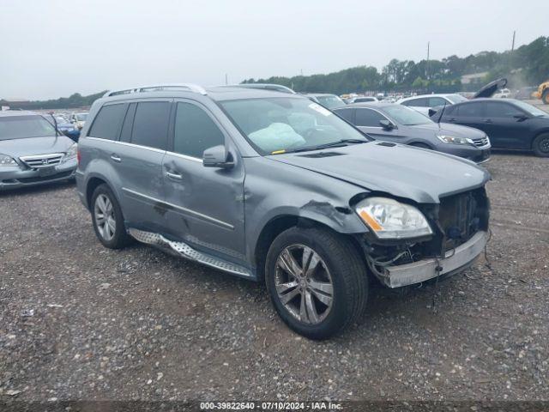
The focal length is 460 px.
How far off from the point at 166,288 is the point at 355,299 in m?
2.04

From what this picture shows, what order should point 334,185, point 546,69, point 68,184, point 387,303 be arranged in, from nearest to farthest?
point 334,185 < point 387,303 < point 68,184 < point 546,69

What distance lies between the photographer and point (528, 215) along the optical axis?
20.3ft

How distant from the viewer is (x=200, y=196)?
12.9 feet

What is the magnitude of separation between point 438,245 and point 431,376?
0.84 metres

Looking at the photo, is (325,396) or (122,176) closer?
(325,396)

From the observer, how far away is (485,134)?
420 inches

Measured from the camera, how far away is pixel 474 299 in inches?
150

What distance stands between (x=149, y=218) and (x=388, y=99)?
34.4 m

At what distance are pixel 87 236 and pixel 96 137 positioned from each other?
1.38 meters

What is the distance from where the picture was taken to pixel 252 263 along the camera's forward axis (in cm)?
365

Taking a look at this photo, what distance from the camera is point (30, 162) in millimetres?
8977

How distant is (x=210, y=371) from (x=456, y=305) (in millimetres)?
2047

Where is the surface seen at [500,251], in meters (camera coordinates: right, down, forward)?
(2.41, 0.48, 4.86)

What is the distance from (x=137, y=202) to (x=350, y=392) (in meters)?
2.97

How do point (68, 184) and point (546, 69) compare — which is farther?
point (546, 69)

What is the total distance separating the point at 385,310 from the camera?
368cm

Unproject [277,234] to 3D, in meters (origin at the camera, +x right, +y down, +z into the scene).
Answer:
(0.02, 0.22, 3.56)

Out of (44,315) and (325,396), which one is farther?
(44,315)

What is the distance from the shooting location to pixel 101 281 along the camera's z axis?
455cm

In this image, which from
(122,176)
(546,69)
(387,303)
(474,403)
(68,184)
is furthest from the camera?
(546,69)

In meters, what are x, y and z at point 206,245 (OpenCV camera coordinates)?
(-0.61, 0.35, 4.04)

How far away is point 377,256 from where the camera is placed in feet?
9.78
